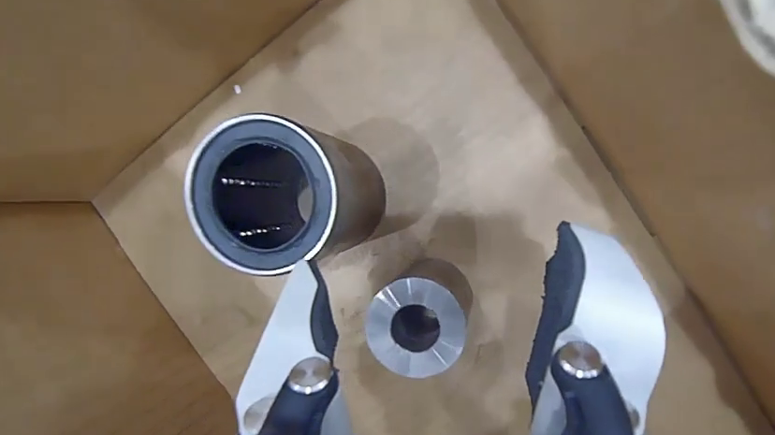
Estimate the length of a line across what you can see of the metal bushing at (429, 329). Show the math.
Real span ≈ 3.8 cm
Opposite edges: (392, 281), (454, 362)
Span in pixels = √((454 - 392)² + (362 - 281)²) = 102 px
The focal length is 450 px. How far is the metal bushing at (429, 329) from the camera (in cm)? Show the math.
Distance = focal length · real span / span in pixels = 450 · 3.8 / 102 = 16.8 cm
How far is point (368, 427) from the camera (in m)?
0.22
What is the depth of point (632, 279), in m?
0.10
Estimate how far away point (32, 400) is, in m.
0.15
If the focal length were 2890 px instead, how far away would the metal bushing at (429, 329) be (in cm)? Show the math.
Distance = focal length · real span / span in pixels = 2890 · 3.8 / 102 = 107.7 cm
